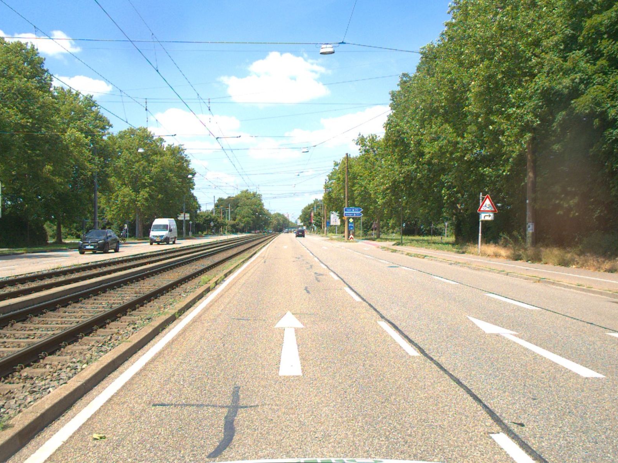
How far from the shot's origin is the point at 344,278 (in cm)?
1986

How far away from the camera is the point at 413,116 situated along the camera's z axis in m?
53.0

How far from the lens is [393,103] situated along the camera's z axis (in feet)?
213

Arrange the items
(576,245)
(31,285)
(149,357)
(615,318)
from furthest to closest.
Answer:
(576,245), (31,285), (615,318), (149,357)

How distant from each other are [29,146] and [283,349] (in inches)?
2103

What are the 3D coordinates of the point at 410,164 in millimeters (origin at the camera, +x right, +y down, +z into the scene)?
(8875, -5612, 54725)

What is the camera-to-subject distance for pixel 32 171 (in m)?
59.7

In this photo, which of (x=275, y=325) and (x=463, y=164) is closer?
(x=275, y=325)

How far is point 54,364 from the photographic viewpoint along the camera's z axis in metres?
7.11

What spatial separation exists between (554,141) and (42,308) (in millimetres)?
24456

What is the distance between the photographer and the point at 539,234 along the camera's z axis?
1433 inches

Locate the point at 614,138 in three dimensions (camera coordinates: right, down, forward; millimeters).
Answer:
(9960, -2905, 20461)

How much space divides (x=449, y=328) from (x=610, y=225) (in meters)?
23.2

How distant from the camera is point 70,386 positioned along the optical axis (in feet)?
18.1

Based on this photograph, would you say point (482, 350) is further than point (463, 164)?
No

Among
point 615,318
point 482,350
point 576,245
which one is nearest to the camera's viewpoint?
point 482,350

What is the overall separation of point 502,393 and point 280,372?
2.31 meters

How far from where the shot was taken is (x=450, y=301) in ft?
45.8

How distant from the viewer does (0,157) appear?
156 feet

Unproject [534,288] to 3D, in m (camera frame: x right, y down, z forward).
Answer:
(6.42, 1.55, 17.88)

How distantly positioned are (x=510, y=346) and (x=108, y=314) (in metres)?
6.21

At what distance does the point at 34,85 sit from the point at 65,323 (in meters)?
49.2

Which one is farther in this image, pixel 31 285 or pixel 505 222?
pixel 505 222
